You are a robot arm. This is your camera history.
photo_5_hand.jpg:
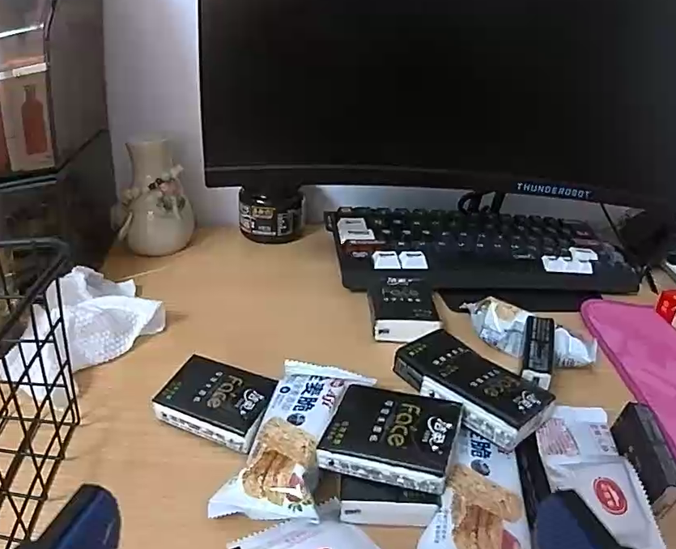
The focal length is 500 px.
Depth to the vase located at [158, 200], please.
433 mm

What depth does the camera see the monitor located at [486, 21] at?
306 mm

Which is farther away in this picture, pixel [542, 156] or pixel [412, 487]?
pixel [542, 156]

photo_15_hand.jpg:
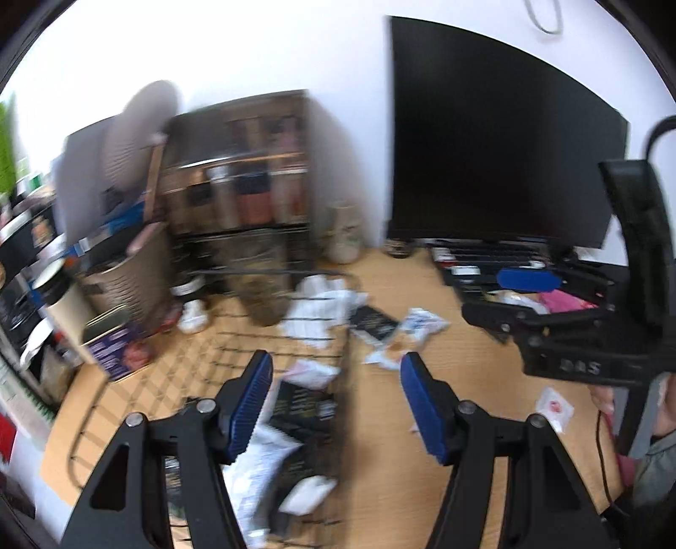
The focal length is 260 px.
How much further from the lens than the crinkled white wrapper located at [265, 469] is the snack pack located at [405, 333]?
155 mm

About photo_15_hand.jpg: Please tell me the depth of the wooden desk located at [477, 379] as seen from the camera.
274 mm

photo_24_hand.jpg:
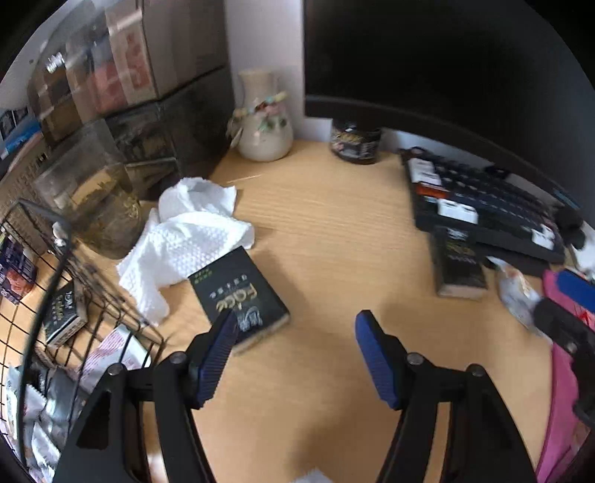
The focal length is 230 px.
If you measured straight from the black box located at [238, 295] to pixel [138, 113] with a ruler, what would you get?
176 mm

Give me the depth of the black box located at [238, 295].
141 mm

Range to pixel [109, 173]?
137 mm

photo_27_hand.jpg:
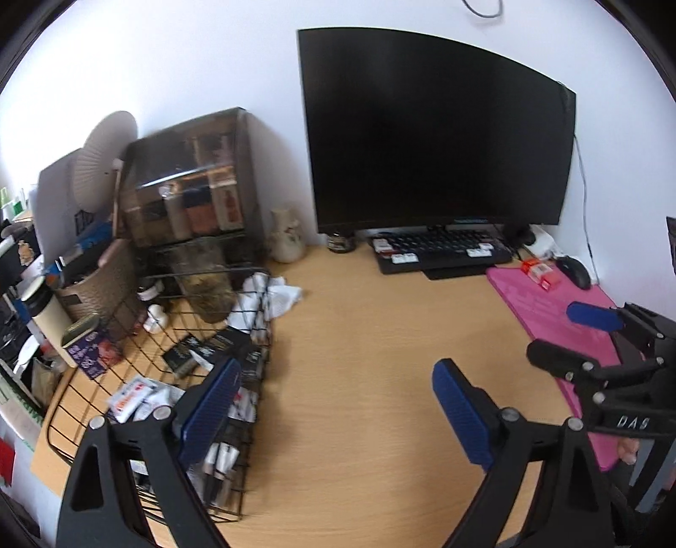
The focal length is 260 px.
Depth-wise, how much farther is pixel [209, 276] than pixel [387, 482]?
146 mm

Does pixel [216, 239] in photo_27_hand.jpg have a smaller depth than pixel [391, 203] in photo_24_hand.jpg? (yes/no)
no

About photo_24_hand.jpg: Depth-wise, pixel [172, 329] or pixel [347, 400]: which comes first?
pixel [347, 400]

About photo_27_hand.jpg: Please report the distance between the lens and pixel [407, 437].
230 mm

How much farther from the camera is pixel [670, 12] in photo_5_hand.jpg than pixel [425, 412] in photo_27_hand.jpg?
55 mm

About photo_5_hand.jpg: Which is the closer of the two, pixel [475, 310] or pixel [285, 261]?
pixel [475, 310]

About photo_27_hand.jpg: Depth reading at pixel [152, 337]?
348 mm

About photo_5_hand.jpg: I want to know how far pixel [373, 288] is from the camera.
384 mm

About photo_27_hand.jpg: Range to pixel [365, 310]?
398 mm

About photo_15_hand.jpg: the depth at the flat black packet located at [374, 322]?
338 mm

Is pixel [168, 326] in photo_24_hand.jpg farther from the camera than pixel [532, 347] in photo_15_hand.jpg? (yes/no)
yes

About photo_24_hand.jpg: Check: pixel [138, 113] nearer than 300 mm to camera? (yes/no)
yes

